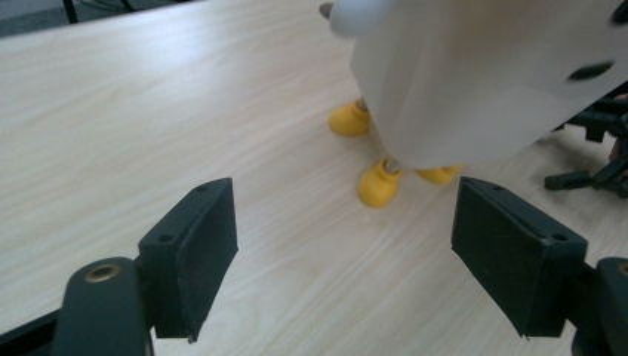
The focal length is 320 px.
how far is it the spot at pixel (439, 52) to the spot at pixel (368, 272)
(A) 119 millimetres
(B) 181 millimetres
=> B
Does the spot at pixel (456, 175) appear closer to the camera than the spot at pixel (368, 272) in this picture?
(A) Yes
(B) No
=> B
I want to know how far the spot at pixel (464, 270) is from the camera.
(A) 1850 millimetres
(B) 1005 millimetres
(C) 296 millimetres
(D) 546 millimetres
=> C
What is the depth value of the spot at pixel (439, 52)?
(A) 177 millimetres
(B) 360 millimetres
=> A
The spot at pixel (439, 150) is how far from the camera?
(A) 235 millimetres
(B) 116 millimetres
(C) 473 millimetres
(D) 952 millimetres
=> A
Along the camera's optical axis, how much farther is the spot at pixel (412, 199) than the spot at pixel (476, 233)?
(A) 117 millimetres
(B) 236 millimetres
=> B
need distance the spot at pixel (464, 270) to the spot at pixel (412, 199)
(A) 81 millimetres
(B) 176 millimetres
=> A
